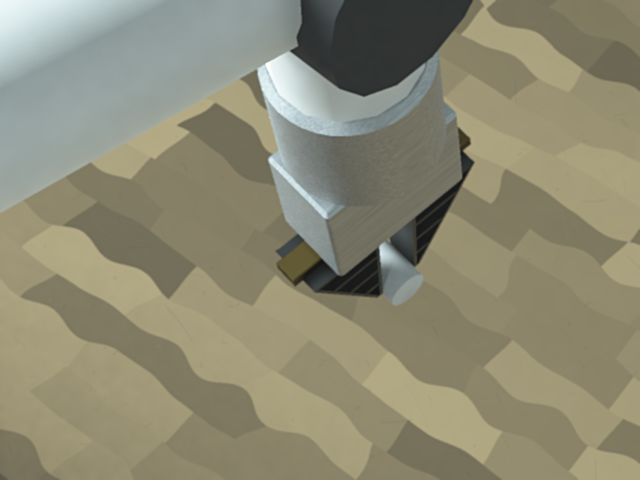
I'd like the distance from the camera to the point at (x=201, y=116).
2219 millimetres
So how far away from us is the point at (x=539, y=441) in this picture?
1943 millimetres
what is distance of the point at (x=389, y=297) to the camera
766 millimetres
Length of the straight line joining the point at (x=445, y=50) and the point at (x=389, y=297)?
1526 millimetres
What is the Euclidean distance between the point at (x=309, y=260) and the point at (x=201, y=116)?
1524 millimetres
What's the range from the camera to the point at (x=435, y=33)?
565 millimetres
